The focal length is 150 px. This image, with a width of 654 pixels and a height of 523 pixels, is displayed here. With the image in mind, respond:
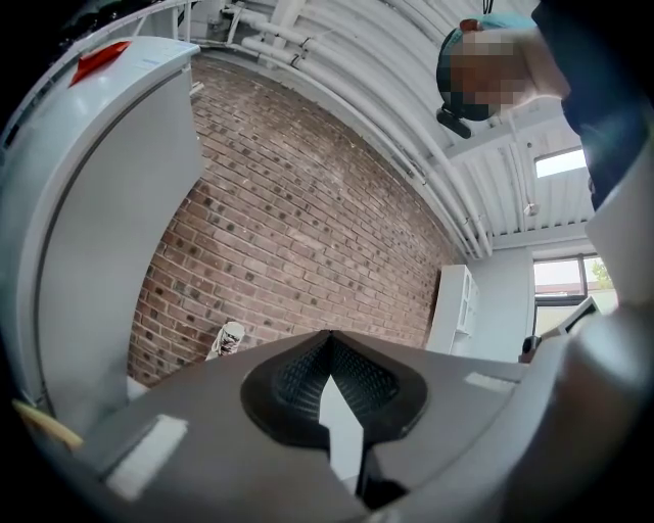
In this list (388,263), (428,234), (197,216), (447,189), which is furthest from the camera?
(428,234)

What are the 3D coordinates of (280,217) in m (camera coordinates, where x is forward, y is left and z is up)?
(0.751, 0.241, 0.208)

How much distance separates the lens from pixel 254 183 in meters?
0.696

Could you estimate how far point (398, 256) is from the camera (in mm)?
1159

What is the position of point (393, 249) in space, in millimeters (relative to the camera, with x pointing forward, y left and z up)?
(1142, -508, 64)

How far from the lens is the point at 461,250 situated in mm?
2019

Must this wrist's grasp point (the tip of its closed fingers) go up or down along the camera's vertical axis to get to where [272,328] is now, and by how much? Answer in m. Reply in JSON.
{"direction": "down", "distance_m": 0.289}

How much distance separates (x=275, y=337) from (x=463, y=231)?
2.406m

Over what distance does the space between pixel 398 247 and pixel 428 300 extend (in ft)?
2.338

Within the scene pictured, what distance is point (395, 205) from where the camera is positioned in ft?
3.968

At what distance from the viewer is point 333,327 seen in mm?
846

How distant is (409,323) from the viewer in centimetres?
119.1

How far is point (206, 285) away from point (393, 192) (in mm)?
1445

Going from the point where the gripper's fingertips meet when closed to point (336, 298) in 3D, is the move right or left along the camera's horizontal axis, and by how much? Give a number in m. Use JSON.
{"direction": "right", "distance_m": 0.041}

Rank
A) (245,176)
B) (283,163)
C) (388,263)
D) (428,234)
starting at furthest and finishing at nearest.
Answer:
(428,234) → (388,263) → (283,163) → (245,176)

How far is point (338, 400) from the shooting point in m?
0.547

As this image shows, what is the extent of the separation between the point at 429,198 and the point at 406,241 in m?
0.722

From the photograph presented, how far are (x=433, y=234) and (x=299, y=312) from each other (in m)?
1.610

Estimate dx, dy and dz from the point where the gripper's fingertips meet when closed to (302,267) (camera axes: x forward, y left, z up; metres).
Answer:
(0.680, 0.138, 0.006)

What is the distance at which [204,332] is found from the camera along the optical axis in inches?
21.28

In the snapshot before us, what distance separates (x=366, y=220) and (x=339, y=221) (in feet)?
0.724

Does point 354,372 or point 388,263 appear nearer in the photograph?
point 354,372

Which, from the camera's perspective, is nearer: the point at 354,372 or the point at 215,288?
the point at 354,372

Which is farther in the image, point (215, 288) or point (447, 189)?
point (447, 189)

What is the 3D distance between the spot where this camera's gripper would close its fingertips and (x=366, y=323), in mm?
964

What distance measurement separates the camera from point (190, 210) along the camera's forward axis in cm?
54.7

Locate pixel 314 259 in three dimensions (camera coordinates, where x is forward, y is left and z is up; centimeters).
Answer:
(82.2, 7.5, -1.1)
